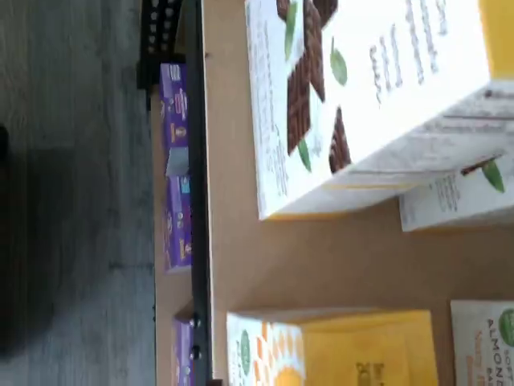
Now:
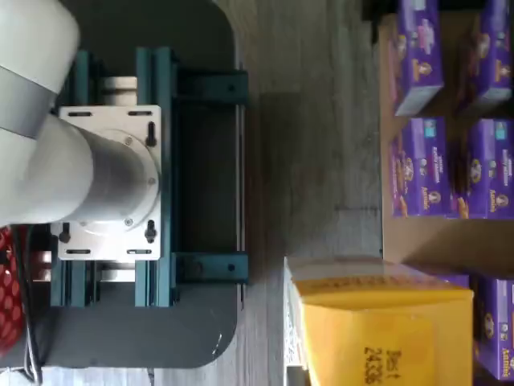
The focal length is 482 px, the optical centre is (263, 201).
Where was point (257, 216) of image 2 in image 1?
[20, 279]
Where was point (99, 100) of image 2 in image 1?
out of view
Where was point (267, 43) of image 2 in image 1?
[38, 98]
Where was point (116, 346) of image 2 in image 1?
out of view
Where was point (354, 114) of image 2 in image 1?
[130, 173]
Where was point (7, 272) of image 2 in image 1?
out of view
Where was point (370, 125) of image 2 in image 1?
[146, 184]
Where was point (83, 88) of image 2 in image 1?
out of view
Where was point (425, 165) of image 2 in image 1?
[181, 218]
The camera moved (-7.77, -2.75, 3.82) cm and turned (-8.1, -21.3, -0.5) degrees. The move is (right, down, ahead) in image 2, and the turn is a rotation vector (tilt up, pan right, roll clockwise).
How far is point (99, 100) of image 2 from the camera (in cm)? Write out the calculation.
Same point in image 1: out of view, so can't triangulate
Estimated depth ≈ 65.1 cm
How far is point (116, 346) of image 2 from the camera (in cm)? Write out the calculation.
Same point in image 1: out of view, so can't triangulate
Estimated depth ≈ 65.4 cm
